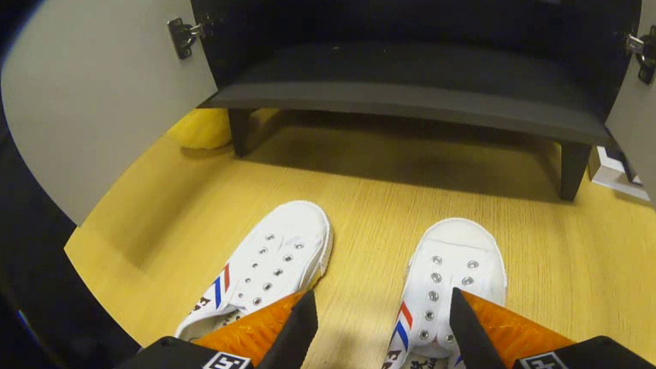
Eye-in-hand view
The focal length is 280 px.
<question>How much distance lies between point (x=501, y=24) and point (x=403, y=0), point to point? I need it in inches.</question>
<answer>approx. 7.0 inches</answer>
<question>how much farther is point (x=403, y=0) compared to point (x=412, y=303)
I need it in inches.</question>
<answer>approx. 7.7 inches</answer>
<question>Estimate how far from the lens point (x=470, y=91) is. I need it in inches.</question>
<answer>approx. 8.7 inches</answer>
